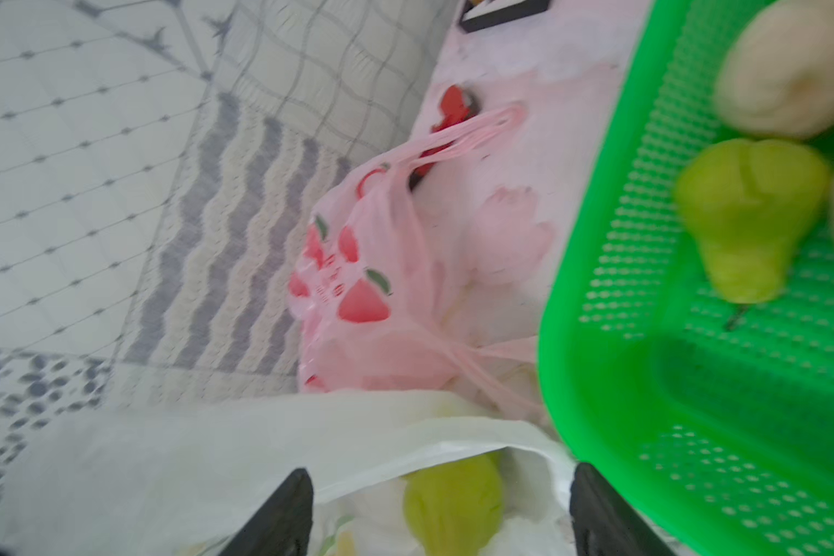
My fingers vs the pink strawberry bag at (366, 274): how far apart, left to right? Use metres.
Just about 0.072 metres to the left.
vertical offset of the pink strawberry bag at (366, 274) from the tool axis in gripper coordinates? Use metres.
Move the gripper 0.072 metres down.
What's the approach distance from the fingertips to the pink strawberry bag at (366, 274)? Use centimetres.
Still 26.2 centimetres.
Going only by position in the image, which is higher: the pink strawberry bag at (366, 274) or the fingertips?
The pink strawberry bag at (366, 274) is higher in the image.
